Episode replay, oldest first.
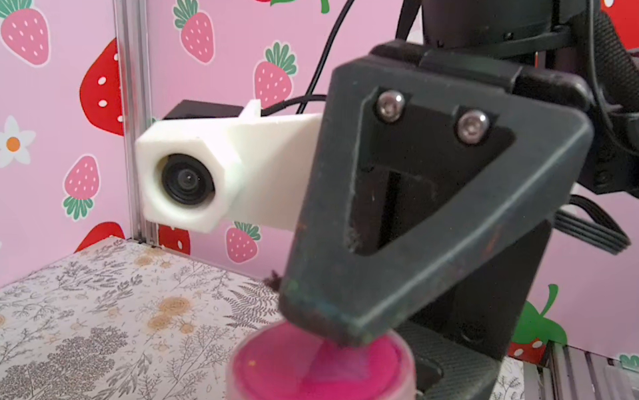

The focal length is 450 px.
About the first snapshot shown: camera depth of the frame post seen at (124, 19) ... 27.8 inches
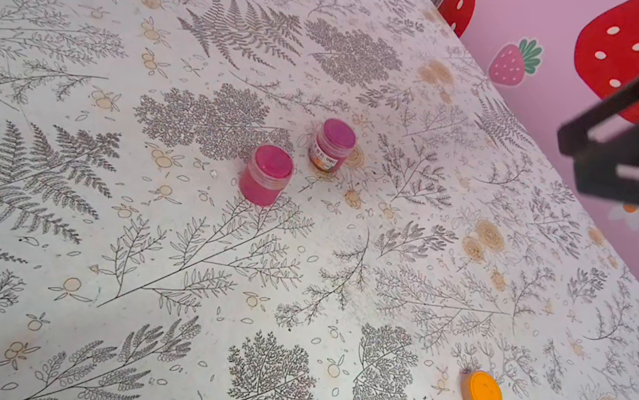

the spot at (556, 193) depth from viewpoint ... 23.2 inches
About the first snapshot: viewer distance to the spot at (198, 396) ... 18.7 inches
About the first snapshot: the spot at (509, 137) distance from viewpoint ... 3.4 inches
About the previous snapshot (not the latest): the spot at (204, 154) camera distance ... 5.4 inches
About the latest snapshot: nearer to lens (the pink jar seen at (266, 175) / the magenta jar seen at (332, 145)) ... the pink jar
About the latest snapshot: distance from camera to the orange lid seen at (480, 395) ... 12.9 inches
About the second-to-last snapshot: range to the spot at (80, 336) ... 21.7 inches
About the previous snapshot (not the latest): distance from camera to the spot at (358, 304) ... 2.6 inches
